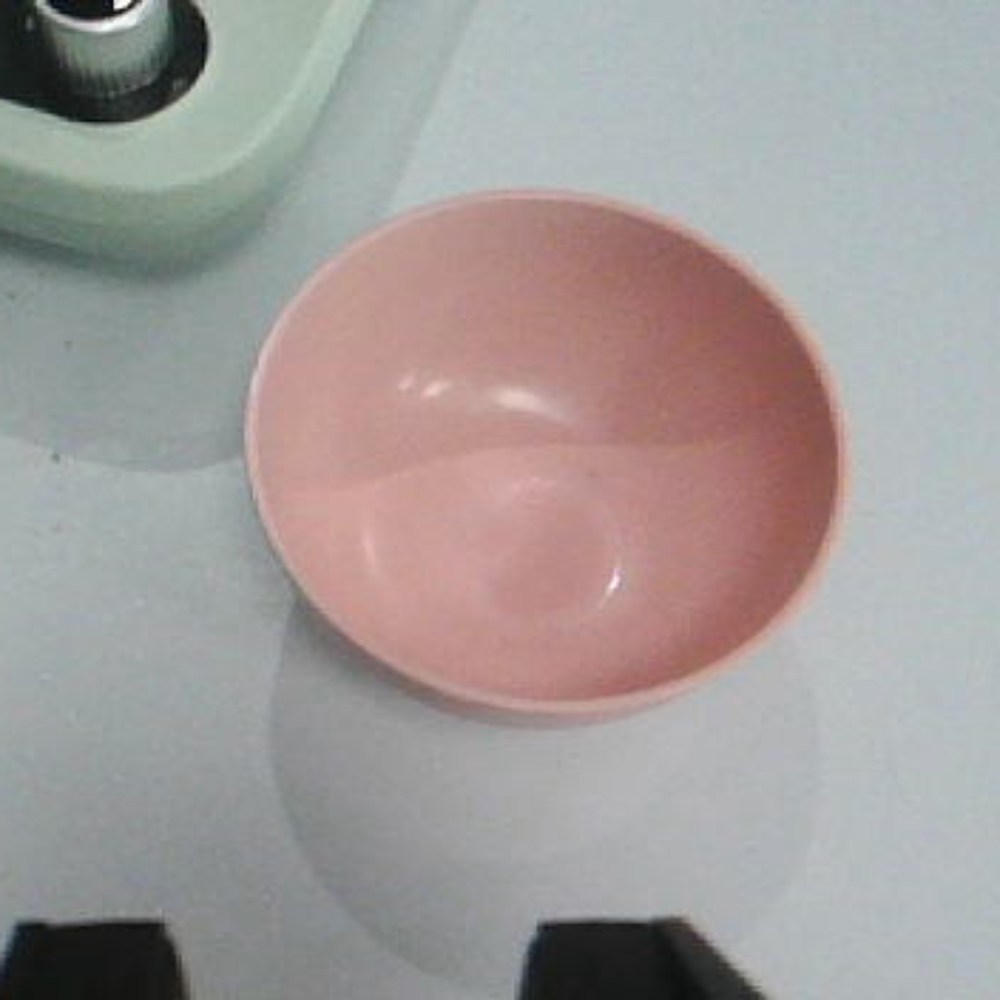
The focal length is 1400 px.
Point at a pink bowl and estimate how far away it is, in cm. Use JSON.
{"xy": [546, 433], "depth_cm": 36.0}
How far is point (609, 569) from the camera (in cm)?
35.1
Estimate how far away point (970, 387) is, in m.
0.388
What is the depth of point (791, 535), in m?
0.330
